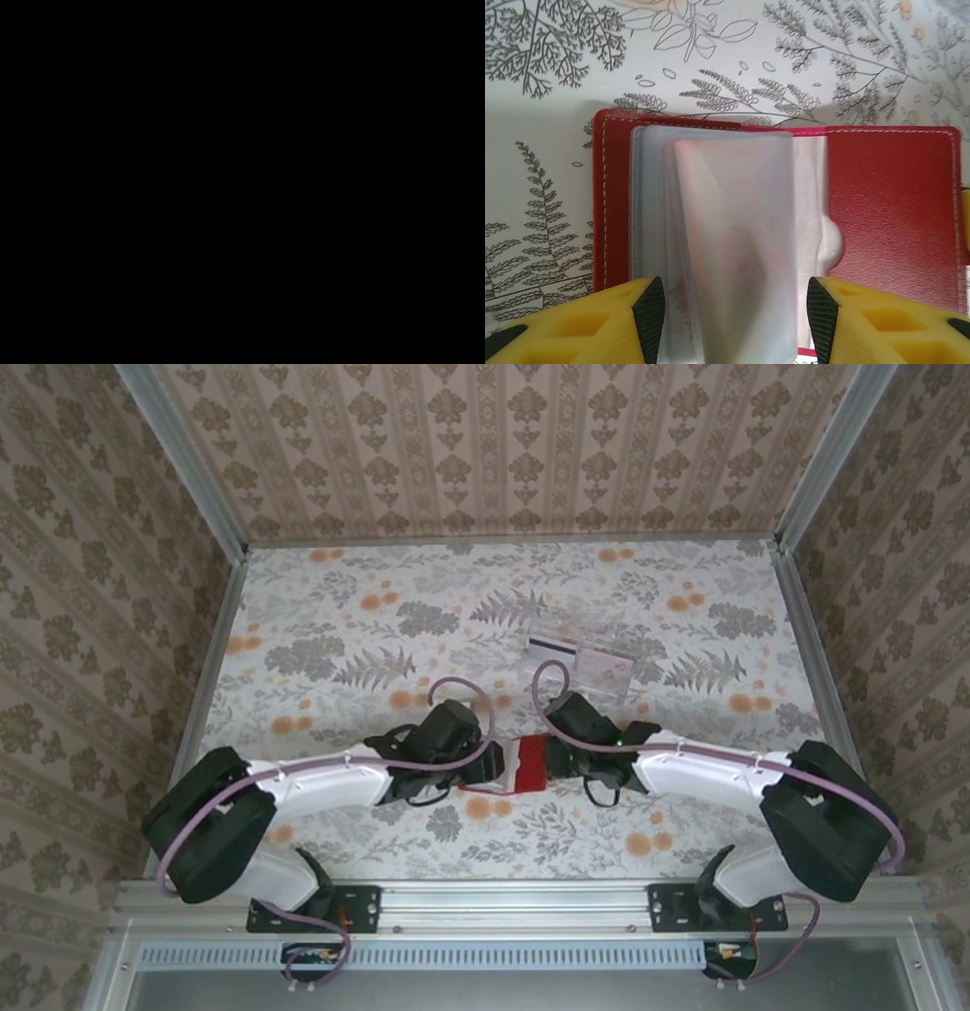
> What side-to-side motion aligns the claw with the red cover @ <895, 204>?
7.0 cm right, more or less.
> find the forward offset of the red cover @ <895, 204> from the fingertips along the gripper's axis
4.2 cm in the pointing direction.
